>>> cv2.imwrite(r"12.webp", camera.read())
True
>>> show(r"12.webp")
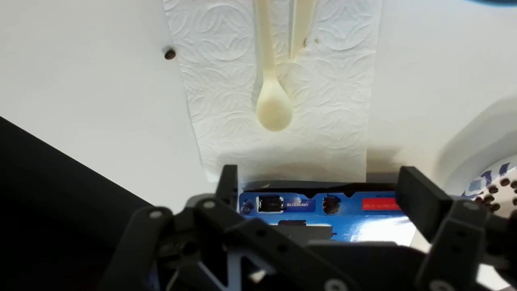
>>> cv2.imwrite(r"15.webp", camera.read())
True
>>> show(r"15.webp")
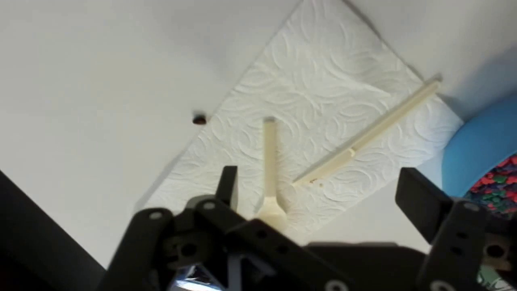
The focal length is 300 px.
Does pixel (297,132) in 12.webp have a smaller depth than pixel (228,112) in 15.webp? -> no
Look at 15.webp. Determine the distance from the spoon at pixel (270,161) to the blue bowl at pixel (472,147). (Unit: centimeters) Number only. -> 15.4
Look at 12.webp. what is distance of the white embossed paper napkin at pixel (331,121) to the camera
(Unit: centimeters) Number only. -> 30.1
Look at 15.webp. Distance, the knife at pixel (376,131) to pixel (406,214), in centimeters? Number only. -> 10.9
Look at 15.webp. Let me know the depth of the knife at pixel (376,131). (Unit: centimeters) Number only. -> 24.8
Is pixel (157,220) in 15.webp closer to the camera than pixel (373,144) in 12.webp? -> yes
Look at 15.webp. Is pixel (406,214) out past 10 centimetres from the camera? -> yes
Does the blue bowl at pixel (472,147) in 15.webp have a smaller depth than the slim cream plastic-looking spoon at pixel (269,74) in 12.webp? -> yes
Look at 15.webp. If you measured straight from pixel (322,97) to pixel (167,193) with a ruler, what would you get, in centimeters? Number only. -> 17.1
